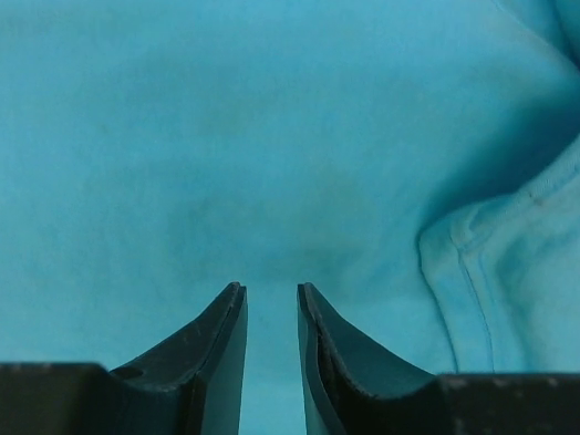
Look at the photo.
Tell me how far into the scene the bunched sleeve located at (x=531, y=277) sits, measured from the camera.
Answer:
Around 175 mm.
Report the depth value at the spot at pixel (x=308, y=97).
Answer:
Around 164 mm.
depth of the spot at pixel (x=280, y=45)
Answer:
Around 158 mm.
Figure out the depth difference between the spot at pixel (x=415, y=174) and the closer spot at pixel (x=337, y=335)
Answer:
Around 79 mm.
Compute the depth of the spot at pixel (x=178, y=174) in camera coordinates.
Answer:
Around 169 mm.
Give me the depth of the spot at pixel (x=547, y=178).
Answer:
Around 152 mm.
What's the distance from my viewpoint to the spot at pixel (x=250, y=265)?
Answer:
Around 181 mm.
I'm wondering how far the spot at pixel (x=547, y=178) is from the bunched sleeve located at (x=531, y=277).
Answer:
Around 44 mm.
